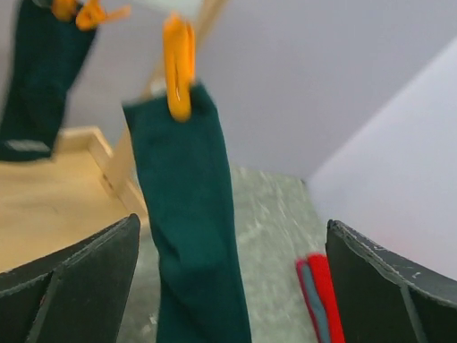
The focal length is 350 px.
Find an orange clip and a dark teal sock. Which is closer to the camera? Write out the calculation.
Orange clip: pixel (179, 40), depth ~ 21.9 cm
Dark teal sock: pixel (52, 47), depth ~ 35.2 cm
Compare the depths: 21.9 < 35.2
Closer: orange clip
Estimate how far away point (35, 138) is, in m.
0.414
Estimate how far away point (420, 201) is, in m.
0.860
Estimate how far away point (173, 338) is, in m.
0.254
